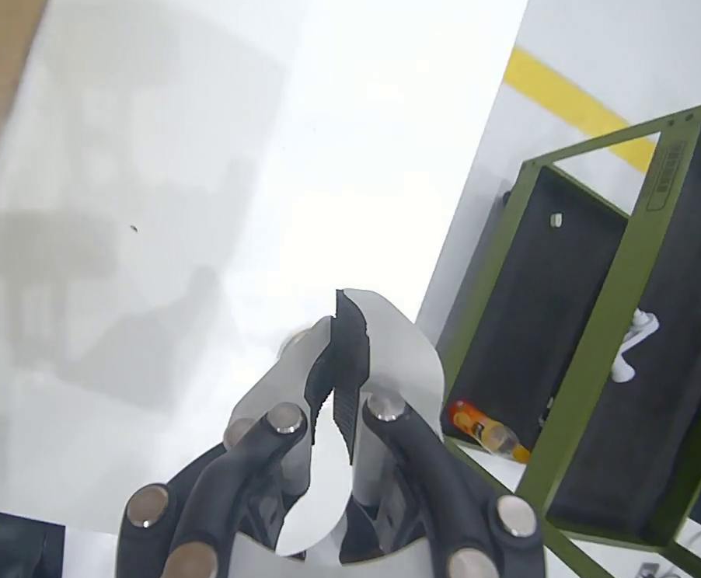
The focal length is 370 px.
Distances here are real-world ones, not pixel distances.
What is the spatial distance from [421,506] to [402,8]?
0.936 feet

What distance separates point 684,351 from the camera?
24.66 inches

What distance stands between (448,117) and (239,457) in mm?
258

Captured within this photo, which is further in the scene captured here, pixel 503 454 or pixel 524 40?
pixel 524 40

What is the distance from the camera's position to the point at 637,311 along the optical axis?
22.48 inches

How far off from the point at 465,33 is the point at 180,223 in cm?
22.6

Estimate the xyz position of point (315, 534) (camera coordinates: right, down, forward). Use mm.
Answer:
(-28, 183, 261)

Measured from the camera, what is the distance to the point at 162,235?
221 millimetres

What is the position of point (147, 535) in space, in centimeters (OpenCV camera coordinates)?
(-3.6, 4.3, 6.0)

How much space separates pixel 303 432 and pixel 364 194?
0.637ft

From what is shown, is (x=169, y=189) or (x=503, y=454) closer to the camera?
(x=169, y=189)

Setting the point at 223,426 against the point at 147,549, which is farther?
the point at 223,426

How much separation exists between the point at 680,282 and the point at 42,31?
82.5 cm

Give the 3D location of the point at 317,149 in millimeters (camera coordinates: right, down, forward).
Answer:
(-22, -87, 241)

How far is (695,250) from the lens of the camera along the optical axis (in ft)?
1.972

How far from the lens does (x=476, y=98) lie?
0.266m

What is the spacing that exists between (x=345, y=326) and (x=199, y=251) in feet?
0.494

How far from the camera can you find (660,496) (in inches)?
25.87

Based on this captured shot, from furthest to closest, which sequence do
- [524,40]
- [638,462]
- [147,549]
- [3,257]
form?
1. [524,40]
2. [638,462]
3. [3,257]
4. [147,549]

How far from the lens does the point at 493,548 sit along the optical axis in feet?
0.197

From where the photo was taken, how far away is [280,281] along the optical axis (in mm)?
241

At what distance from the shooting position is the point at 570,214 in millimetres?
900

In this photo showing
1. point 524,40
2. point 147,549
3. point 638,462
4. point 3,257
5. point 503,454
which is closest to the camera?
point 147,549
